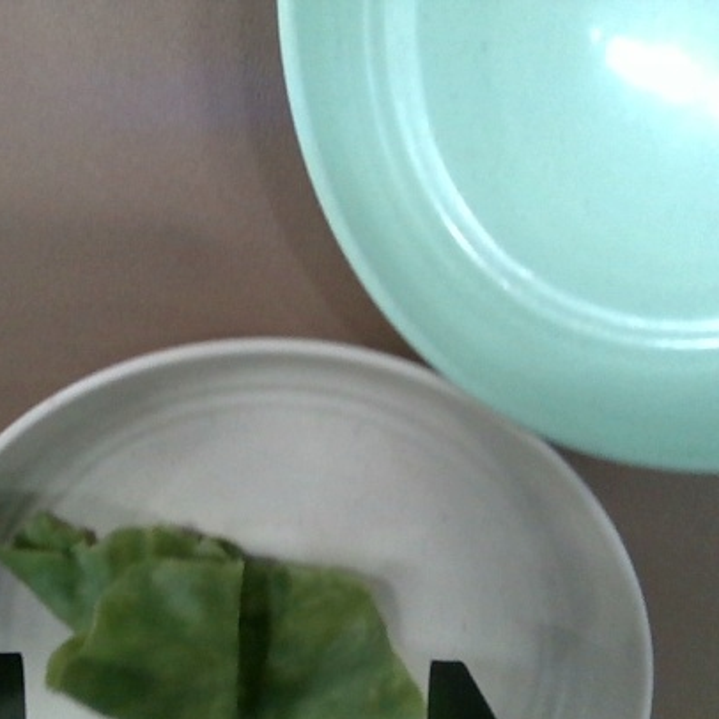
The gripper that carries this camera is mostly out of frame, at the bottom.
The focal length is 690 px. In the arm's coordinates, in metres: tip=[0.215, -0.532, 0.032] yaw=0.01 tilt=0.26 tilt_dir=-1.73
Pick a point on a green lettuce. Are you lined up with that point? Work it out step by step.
Green lettuce: pixel (255, 664)
Where the gripper would land: (228, 692)
Error right in the picture: about 0.006 m
Error up in the picture: about 0.001 m
Picture right, in the arm's axes = (cos(yaw), sin(yaw)) = (cos(0.01), sin(0.01)) = (1.000, 0.010)
Picture up, in the arm's axes = (-sin(yaw), cos(yaw)) = (-0.010, 1.000)
Move = error right * picture right + error up * picture up = 0.006 * (1.000, 0.010) + 0.001 * (-0.010, 1.000) = (0.006, 0.001) m
New position = tip + move = (0.215, -0.532) + (0.006, 0.001) = (0.221, -0.531) m
Distance to move = sqrt(0.006^2 + 0.001^2) = 0.006 m
Lined up (within 0.02 m)? 0.006 < 0.02, so yes
